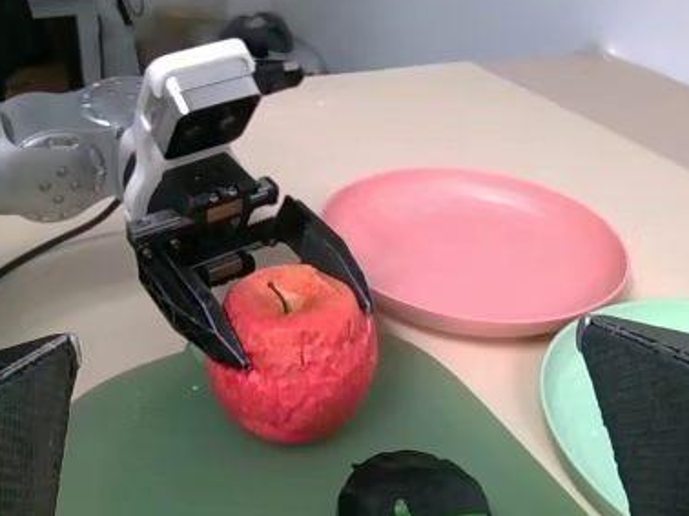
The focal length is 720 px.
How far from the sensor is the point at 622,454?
0.304ft

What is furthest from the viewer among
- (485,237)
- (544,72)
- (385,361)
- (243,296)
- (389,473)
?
(544,72)

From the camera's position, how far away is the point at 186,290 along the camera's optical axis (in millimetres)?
310

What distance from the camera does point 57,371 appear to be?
87 millimetres

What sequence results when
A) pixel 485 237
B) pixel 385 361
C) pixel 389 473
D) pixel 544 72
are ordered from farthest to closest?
pixel 544 72 → pixel 485 237 → pixel 385 361 → pixel 389 473

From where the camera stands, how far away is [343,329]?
305 millimetres

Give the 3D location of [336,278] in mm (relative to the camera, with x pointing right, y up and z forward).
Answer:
(-5, -10, 348)

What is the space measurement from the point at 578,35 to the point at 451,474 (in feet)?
2.59

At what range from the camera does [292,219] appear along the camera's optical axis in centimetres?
36.6

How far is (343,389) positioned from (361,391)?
17 mm

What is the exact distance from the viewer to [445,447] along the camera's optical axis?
335mm

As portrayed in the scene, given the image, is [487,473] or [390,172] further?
[390,172]

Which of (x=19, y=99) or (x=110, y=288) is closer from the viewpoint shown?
(x=19, y=99)

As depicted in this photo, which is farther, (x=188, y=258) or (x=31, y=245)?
(x=31, y=245)

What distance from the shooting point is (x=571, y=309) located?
43.0 cm

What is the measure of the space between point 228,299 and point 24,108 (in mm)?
142

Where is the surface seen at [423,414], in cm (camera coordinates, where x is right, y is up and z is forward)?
(3.8, -7.6, 35.2)

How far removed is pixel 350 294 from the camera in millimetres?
324

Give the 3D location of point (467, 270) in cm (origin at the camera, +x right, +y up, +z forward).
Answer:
(7.6, -0.9, 46.8)

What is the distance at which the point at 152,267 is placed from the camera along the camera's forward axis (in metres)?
0.32

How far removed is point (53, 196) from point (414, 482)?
226 mm

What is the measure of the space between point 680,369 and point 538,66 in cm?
85.9

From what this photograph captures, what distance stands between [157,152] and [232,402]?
114mm
